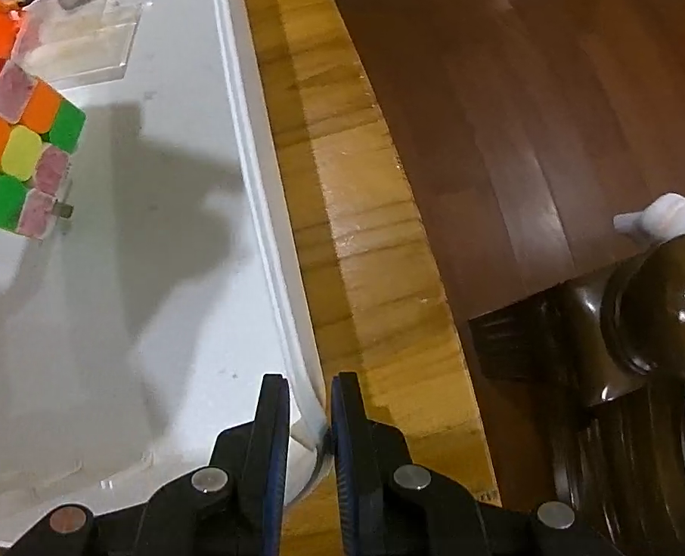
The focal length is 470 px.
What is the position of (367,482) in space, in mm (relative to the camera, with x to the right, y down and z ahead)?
(5, 38, 80)

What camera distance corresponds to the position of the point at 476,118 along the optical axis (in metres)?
0.870

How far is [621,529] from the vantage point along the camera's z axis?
394 millimetres

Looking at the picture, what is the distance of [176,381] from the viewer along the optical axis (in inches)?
6.81

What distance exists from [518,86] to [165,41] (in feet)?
2.852

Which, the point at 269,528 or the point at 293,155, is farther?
the point at 293,155

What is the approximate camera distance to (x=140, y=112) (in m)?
0.192

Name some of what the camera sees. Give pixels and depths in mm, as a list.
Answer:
- wooden counter (379, 264): 174 mm

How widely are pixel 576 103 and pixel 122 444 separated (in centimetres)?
101.7

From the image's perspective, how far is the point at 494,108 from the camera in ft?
2.860

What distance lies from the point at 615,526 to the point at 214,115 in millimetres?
554

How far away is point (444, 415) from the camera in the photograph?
0.165 metres

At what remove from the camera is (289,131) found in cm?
18.4

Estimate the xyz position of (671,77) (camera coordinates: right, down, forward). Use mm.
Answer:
(821, -483, 863)

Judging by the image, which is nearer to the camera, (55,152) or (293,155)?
(55,152)

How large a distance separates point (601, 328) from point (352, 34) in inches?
32.52

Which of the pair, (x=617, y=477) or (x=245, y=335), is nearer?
(x=245, y=335)

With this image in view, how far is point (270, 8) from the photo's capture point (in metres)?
0.195
